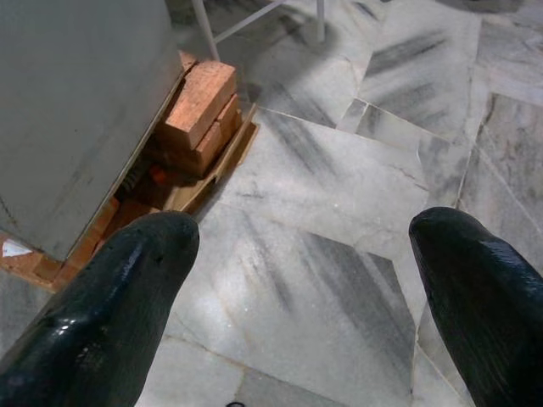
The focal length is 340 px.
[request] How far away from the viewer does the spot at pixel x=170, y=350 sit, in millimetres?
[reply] 665 mm
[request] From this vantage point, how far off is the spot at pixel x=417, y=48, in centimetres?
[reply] 107.4 cm
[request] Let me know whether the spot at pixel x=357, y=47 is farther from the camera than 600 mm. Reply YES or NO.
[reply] YES
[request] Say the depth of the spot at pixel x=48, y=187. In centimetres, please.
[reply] 44.2 cm
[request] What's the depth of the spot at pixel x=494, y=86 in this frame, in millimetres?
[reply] 1009 mm
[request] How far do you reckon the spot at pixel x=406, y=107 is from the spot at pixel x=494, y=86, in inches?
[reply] 11.5 in
